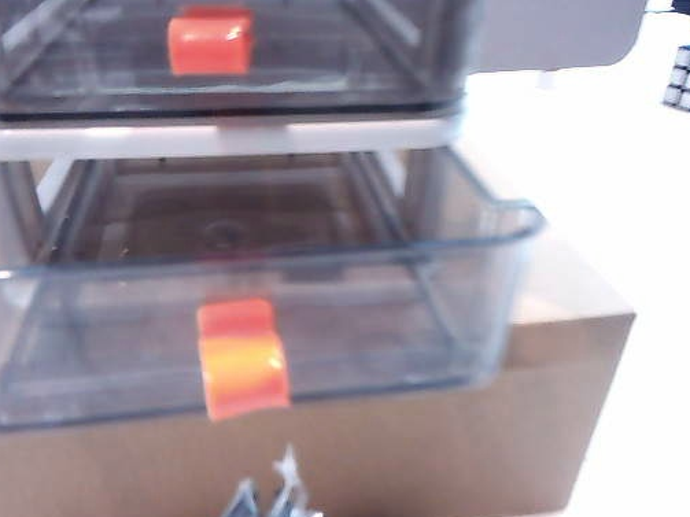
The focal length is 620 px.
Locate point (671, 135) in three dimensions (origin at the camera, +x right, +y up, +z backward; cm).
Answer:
(32.0, 12.1, -62.5)

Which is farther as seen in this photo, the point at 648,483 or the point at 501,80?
the point at 501,80

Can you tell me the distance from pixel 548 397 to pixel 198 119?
14.0 centimetres

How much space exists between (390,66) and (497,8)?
527 mm

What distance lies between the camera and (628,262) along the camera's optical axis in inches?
15.86

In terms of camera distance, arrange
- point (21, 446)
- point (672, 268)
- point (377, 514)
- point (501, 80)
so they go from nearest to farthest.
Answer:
point (21, 446) < point (377, 514) < point (672, 268) < point (501, 80)

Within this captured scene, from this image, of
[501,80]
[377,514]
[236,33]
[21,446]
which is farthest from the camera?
[501,80]

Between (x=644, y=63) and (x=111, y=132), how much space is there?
3.001 ft

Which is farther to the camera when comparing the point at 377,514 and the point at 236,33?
the point at 377,514

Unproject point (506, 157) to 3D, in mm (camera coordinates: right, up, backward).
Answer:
(143, 90, -555)

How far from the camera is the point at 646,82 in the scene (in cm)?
80.2

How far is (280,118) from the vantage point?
0.524 feet

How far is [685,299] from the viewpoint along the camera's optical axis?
0.369m

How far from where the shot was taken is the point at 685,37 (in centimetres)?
104.4

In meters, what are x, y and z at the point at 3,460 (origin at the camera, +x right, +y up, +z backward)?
(-0.103, -0.061, -0.186)

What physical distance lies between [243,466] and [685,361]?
23.6cm

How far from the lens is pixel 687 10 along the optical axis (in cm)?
118.5

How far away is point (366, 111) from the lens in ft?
0.538

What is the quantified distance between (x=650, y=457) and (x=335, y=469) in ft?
0.464

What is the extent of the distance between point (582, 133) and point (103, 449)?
0.556 metres

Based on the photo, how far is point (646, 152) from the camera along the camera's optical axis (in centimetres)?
57.8

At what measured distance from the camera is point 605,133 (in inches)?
24.43

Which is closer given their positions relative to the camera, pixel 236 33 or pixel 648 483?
pixel 236 33
